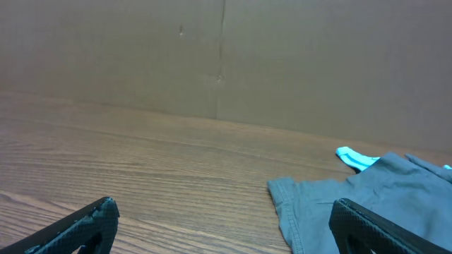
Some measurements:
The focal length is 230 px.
**Question:** Which way, and how far, should the hand shift sideways to be centered on the grey cloth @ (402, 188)? [centimeters] Number only. Positive means right.
**Answer:** 28.9

**Question:** From the fingertips, how far forward (along the gripper axis) is the grey cloth? [centimeters] Number only.
**Answer:** 22.4

